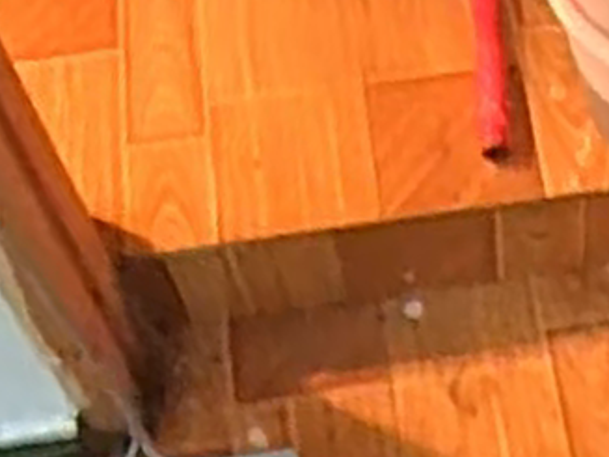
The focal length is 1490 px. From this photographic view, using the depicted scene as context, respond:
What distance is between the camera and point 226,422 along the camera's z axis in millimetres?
1406

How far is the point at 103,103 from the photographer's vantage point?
1.410 metres

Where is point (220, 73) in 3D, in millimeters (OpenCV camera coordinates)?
(-78, -146, 1409)

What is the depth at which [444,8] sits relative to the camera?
4.613 ft

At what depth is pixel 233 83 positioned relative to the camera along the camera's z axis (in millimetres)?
1400

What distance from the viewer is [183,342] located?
139.8 centimetres

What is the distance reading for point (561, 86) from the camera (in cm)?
135.1

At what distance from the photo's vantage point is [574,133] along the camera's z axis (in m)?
1.321

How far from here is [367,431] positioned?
4.498ft

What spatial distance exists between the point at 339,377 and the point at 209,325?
132 millimetres

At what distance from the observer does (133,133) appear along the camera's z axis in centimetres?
139.1

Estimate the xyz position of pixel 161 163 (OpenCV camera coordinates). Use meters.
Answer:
(-0.130, -0.060, 1.375)

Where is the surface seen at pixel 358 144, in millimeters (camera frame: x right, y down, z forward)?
(50, -76, 1349)

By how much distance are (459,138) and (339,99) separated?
122 millimetres
